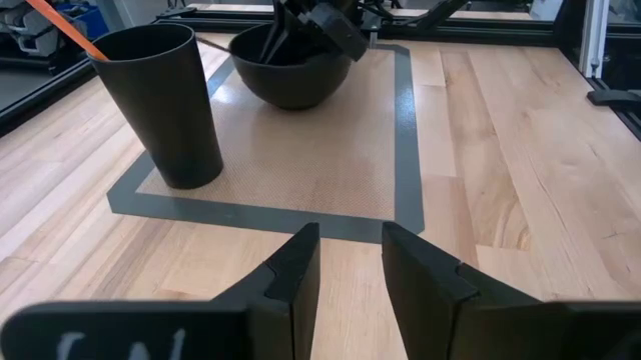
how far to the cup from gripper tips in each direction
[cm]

Left by 13.1 cm, up by 3.1 cm, forward by 15.5 cm.

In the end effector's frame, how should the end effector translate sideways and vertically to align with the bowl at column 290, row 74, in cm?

Left by 4.5 cm, up by 4.7 cm.

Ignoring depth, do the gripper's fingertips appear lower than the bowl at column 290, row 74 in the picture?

Yes.

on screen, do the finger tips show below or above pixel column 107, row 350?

Above.

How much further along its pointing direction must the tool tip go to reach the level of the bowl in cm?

About 26.4 cm.

